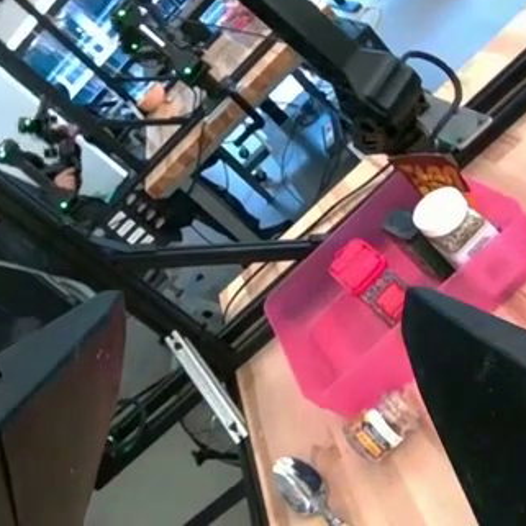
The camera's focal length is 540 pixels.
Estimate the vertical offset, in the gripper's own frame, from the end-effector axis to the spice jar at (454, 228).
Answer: down by 9.9 centimeters
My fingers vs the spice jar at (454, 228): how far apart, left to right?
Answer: right by 17.8 centimeters
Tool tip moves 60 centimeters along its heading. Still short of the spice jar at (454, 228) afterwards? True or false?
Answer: false
